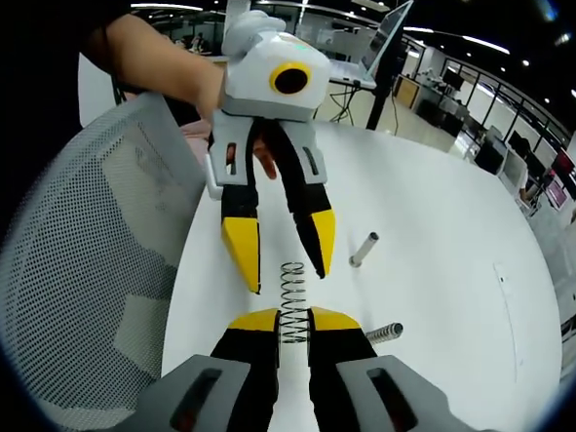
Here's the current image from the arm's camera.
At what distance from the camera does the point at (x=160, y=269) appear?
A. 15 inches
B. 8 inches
B.
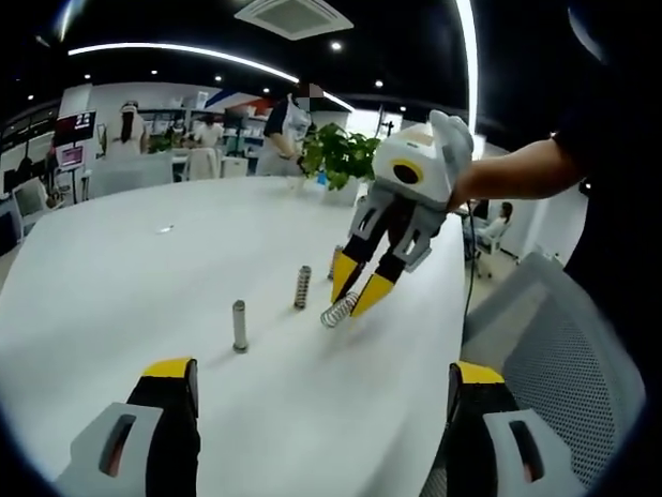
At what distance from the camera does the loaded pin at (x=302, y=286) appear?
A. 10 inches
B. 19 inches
A.
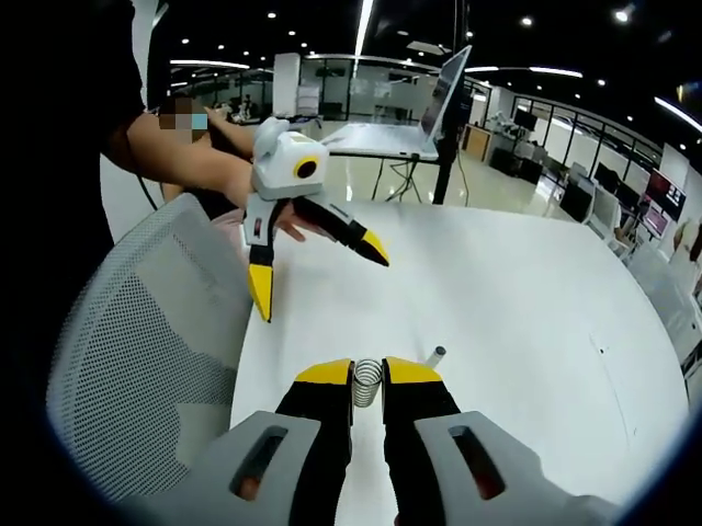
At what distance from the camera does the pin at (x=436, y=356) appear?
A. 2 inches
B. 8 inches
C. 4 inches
B.
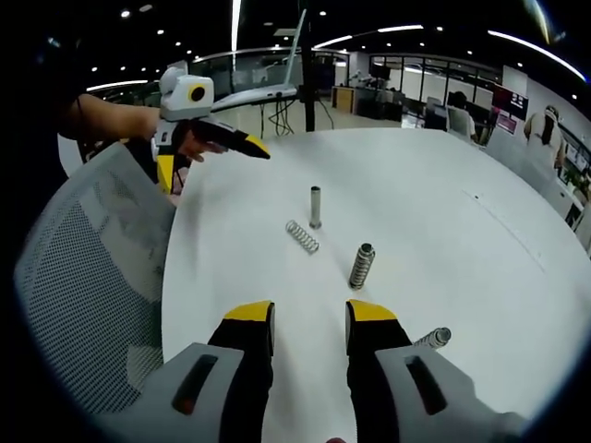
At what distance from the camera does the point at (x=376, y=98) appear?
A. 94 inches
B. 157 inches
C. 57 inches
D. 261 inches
B.
